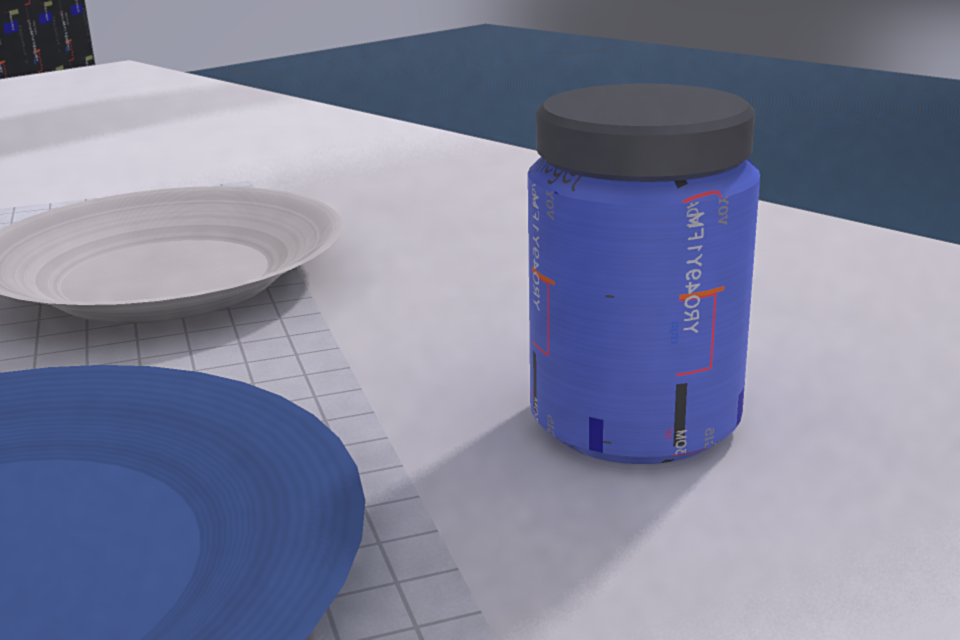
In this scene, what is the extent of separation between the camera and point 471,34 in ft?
20.00

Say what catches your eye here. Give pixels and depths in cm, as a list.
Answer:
- plate (162, 251): 50.4 cm

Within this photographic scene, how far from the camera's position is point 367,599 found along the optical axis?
268mm

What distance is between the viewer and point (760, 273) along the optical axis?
46.9 centimetres

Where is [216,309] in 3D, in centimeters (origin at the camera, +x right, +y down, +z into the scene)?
(-10.7, -0.4, 44.3)

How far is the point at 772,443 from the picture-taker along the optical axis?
33.4 cm

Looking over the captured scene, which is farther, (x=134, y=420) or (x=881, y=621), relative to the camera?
(x=134, y=420)

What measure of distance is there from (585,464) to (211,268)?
225mm

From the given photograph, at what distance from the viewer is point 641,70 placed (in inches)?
194.41

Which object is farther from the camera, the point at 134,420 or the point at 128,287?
the point at 128,287

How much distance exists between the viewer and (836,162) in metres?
3.40

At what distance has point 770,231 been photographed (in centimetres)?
52.0

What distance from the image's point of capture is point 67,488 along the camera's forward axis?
0.31m

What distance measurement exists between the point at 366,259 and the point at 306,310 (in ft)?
0.21

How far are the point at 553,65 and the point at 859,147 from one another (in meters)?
1.90

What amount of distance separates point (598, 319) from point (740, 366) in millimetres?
50

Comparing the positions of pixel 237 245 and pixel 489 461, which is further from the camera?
pixel 237 245

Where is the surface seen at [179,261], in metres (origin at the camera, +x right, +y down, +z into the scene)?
(-0.135, -0.026, 0.490)
